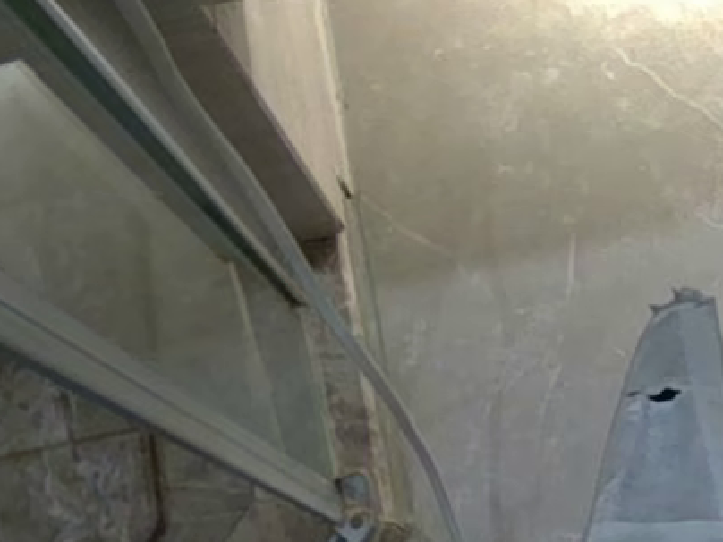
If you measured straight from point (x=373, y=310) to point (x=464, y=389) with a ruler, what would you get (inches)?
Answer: roughly 2.7 inches
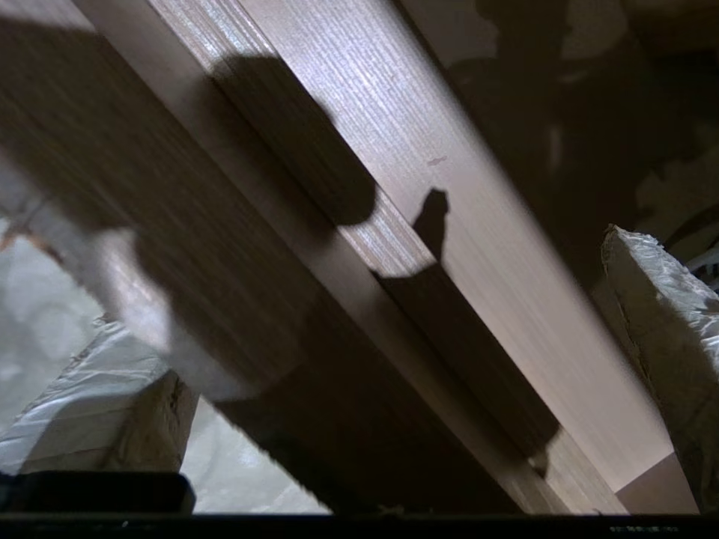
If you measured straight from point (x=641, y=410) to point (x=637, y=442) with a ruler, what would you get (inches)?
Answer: roughly 1.0 inches
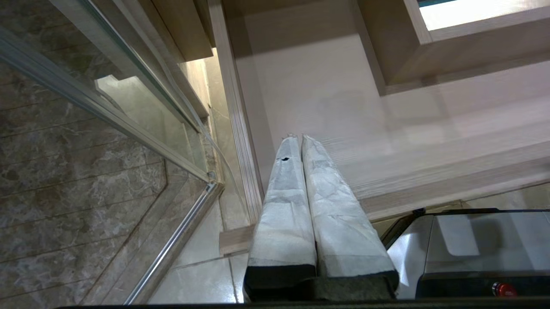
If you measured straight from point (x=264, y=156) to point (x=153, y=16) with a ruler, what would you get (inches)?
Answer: roughly 9.7 inches
